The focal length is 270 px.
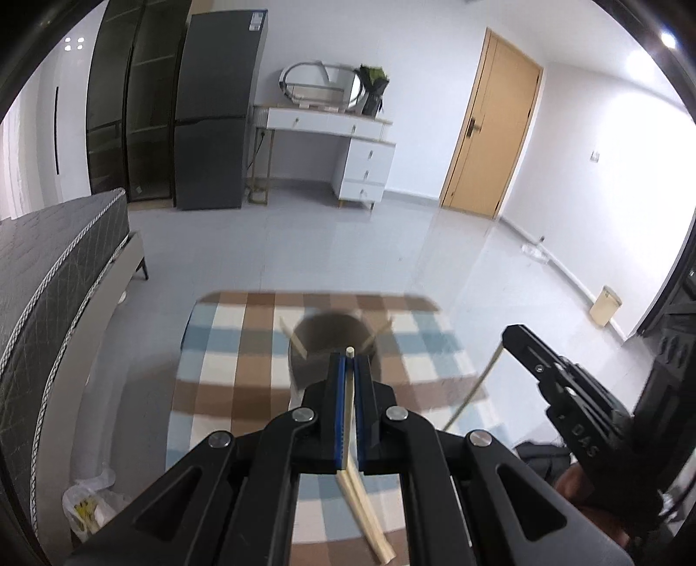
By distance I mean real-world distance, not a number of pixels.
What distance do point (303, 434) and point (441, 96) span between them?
2.641 metres

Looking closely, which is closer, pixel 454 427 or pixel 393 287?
pixel 454 427

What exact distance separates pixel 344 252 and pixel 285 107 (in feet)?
3.287

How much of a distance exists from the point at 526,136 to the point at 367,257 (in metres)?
2.598

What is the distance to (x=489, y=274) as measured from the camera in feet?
5.435

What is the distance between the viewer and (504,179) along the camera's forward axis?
8.200ft

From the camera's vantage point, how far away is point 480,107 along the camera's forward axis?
1.884 m

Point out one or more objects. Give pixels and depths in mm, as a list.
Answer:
- grey utensil holder [332,344]: 335 mm
- checked tablecloth [218,370]: 407 mm

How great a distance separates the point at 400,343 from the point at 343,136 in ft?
5.748

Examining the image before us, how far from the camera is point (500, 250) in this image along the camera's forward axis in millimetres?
2071

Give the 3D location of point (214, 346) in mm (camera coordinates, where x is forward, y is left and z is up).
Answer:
(442, 242, -90)

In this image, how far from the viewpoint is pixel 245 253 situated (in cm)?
128.2

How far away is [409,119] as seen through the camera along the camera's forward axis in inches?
75.32

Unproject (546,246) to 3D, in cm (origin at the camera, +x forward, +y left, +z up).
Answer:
(223.4, -211.0, 53.1)

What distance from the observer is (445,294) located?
1.337m

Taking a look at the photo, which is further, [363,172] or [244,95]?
[363,172]

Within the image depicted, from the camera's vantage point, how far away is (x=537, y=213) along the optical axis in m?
2.285

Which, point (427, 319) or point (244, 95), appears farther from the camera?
point (244, 95)
